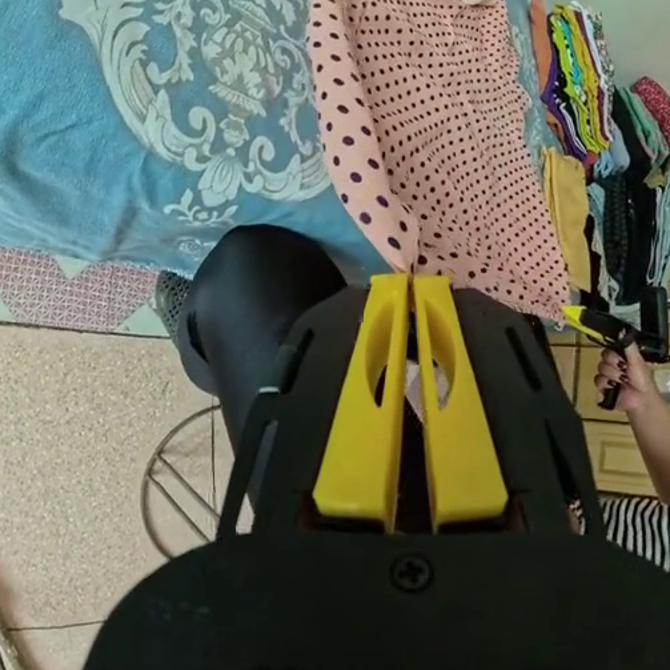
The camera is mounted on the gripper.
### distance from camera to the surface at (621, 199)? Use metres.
about 1.119 m

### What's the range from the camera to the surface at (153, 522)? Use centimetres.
about 88.1 cm

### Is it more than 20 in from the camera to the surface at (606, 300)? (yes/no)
yes

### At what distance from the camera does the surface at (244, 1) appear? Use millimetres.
about 259 mm

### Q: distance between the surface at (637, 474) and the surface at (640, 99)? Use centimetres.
about 188.4 cm

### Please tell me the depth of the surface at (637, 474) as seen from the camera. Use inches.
about 57.9 in

